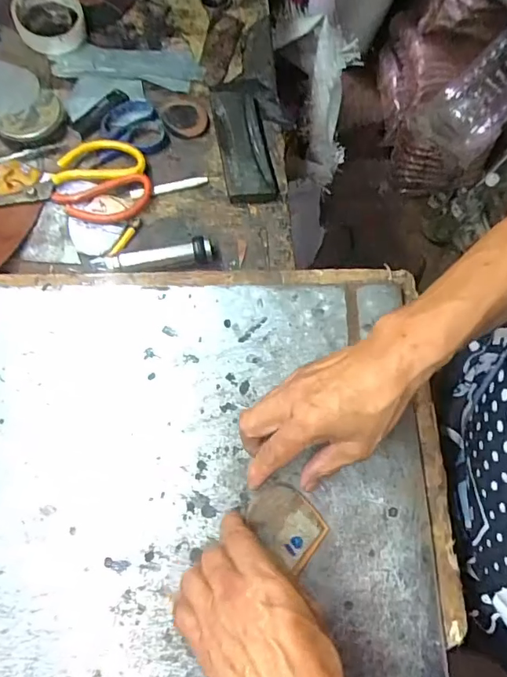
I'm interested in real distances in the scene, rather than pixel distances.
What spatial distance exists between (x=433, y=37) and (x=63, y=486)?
5.891 ft

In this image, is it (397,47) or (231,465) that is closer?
(231,465)

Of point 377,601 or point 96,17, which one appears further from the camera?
point 96,17

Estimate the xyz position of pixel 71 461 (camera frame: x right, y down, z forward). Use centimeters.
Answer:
(-15.1, 10.2, 39.8)

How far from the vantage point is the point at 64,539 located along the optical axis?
37.6cm

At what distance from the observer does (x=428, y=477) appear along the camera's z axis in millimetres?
403

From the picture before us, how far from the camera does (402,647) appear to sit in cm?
35.6

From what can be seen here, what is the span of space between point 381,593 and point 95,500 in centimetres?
23.6

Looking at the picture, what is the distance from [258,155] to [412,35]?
58.16 inches

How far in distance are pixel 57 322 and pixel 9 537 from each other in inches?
7.18

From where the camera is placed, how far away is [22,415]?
1.341ft

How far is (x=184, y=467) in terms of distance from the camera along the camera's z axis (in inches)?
15.73

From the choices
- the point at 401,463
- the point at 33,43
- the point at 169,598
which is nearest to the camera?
the point at 169,598

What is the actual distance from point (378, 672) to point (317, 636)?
119 millimetres

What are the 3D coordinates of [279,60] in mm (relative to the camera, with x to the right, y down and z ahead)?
(50, -541, 937)

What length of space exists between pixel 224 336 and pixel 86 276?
5.76 inches

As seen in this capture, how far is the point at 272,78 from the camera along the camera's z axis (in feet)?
2.012

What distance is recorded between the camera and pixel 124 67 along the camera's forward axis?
61.7 centimetres

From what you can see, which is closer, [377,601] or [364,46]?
[377,601]

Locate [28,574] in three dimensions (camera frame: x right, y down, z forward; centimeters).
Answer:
(-17.1, 17.9, 36.5)

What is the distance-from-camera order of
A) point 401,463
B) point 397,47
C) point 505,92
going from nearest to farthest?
point 401,463 → point 505,92 → point 397,47

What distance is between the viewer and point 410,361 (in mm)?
330

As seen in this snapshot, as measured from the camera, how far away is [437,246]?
163.8 cm
